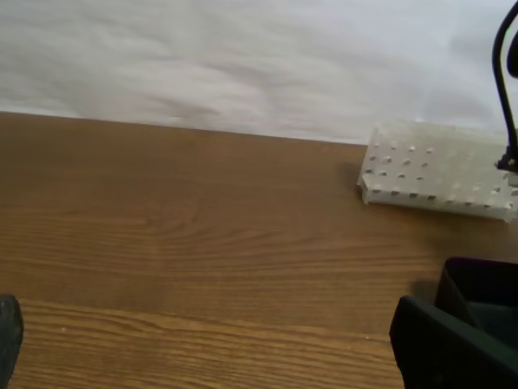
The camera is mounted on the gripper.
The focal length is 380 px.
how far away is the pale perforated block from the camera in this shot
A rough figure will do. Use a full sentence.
The pale perforated block appears at a camera distance of 443 millimeters.
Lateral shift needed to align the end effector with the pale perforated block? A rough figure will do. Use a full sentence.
The TCP must translate sideways to align with the pale perforated block, by 256 millimeters right.
